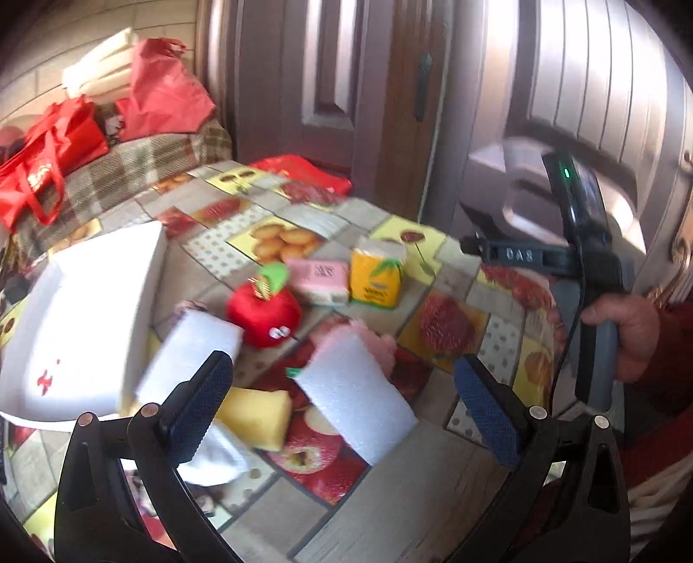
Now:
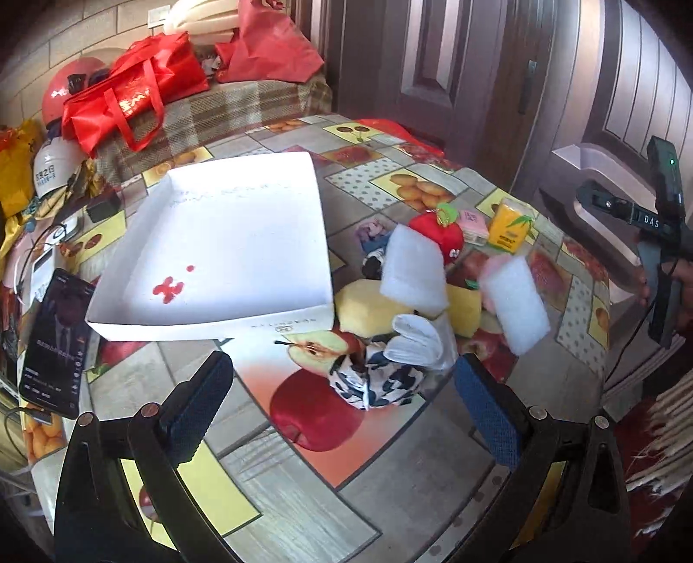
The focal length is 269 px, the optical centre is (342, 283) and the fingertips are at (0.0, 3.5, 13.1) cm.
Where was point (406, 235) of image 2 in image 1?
[190, 327]
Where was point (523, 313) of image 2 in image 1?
[354, 412]
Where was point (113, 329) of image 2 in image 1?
[11, 418]
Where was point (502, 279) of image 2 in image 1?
[321, 368]
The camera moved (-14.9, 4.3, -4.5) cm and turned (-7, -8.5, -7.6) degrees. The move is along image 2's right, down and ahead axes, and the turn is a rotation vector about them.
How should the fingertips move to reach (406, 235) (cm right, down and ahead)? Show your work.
Match in image 1: (190, 327)
Lens distortion: too large to triangulate
Estimated depth ≈ 23.4 cm
Right of the camera ≈ 5.7 cm
Down from the camera ≈ -4.3 cm
Offset = (right, down, depth) - fingertips = (5.7, -4.3, 23.4) - (0.0, 3.5, 13.1) = (5.7, -7.8, 10.3) cm
Between the fingers? no
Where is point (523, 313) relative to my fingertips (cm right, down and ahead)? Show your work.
Match in image 1: (354, 412)
Lens distortion: too large to triangulate
Estimated depth ≈ 21.1 cm
Right of the camera ≈ 17.2 cm
Down from the camera ≈ 2.8 cm
Offset = (right, down, depth) - fingertips = (17.2, 2.8, 21.1) - (0.0, 3.5, 13.1) = (17.2, -0.7, 8.0) cm
Between the fingers? no
